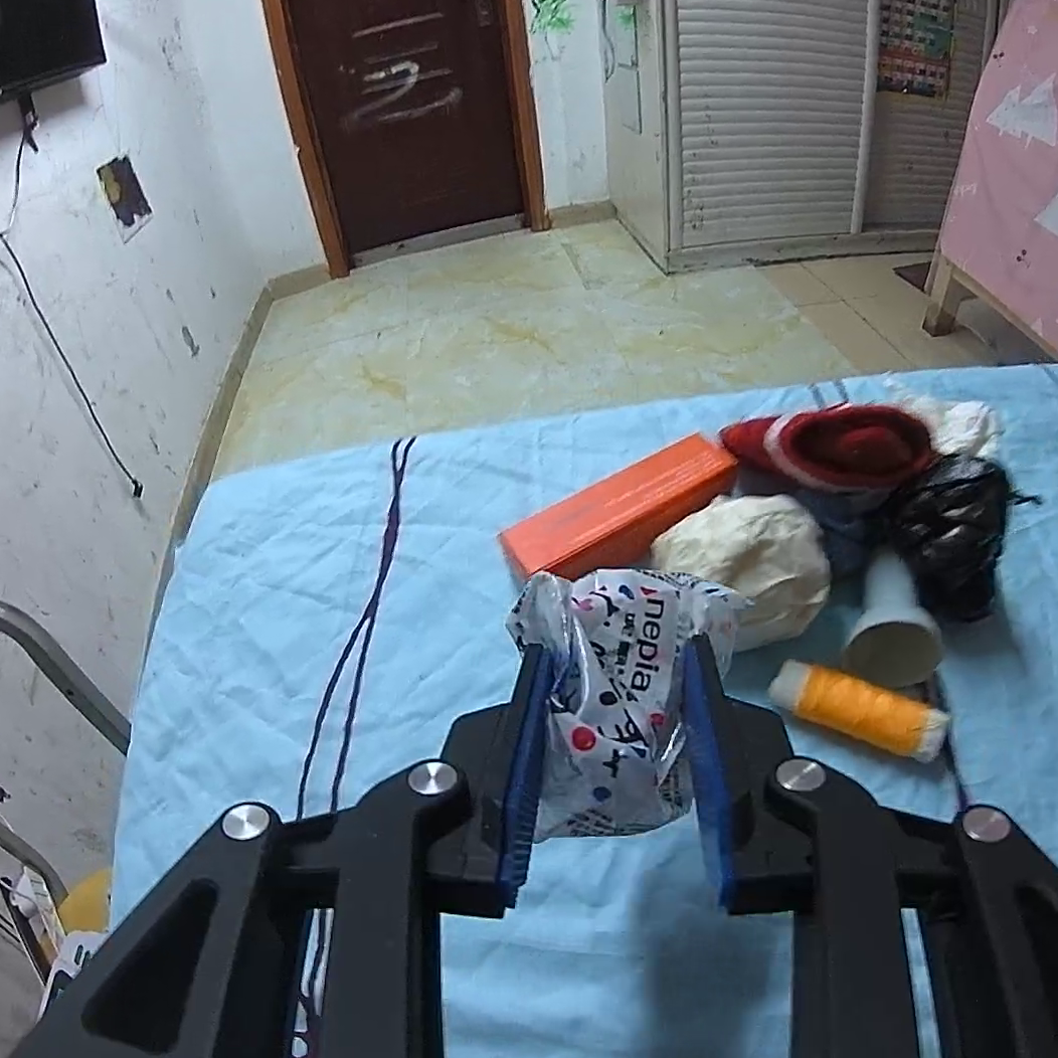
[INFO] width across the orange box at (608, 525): 3.1 centimetres
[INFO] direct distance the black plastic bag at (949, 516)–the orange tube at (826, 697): 7.3 centimetres
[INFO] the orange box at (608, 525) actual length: 9.0 centimetres
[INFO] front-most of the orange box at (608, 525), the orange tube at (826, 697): the orange tube
